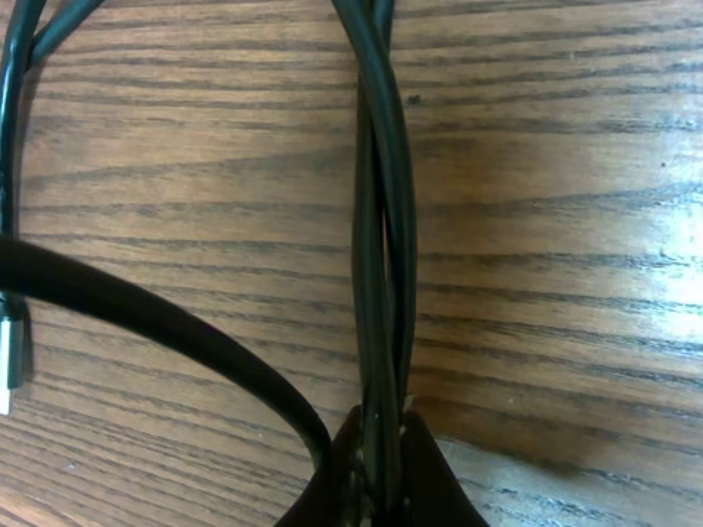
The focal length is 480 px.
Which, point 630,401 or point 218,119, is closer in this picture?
point 630,401

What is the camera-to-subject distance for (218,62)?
0.117 m

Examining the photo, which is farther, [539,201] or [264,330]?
[264,330]

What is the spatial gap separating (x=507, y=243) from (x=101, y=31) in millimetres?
120

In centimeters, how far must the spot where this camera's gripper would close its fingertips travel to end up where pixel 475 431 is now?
1.9

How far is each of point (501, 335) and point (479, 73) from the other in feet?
0.171

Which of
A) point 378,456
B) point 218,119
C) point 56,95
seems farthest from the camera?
point 56,95

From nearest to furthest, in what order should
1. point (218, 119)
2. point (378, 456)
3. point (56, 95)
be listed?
point (378, 456)
point (218, 119)
point (56, 95)

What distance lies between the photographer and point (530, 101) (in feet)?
0.287

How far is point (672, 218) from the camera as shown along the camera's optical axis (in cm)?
7.9

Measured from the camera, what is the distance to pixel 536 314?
9.1 centimetres

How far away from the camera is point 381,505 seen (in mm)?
73

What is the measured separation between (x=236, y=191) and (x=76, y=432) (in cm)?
9.7

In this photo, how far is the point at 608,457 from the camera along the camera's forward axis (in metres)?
0.088

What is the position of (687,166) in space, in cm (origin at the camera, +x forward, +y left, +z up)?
(7.7, -5.8, 1.7)

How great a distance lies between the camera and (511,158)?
0.090m

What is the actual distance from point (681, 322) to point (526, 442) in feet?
0.125

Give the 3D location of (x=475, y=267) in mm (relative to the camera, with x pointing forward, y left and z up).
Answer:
(95, -25, -1)

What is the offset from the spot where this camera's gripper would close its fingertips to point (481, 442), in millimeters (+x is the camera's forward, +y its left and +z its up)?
(4, -20, -4)

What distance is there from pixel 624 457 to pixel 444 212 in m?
0.059

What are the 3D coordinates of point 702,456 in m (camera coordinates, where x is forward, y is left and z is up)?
(0.081, -0.065, -0.036)

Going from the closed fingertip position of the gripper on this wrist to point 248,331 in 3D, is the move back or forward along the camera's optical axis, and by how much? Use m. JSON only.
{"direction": "forward", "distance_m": 0.027}

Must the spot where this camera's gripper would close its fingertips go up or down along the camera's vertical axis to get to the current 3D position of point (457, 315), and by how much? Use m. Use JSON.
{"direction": "up", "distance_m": 0.023}

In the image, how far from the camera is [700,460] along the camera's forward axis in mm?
81

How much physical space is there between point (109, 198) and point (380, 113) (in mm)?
91

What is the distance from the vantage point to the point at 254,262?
11.9cm

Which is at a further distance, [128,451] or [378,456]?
[128,451]
